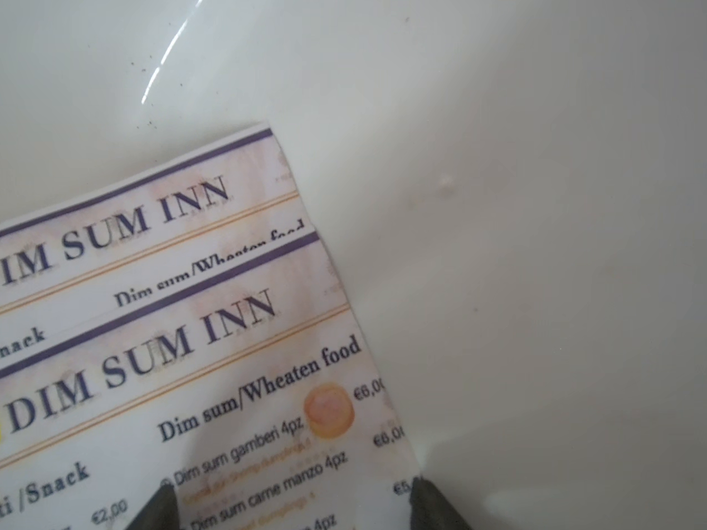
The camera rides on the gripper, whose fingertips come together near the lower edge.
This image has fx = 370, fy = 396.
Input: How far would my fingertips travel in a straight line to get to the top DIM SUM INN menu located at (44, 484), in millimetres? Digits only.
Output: 67
